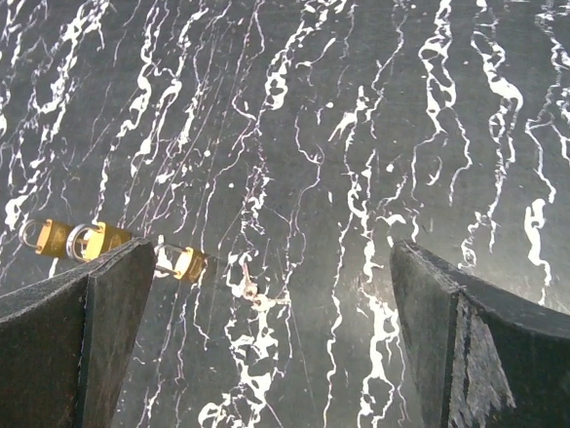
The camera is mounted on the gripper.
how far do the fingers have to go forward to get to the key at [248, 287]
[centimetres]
Still 10.4 cm.
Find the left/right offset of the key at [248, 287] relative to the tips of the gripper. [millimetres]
Looks like 30 mm to the left.
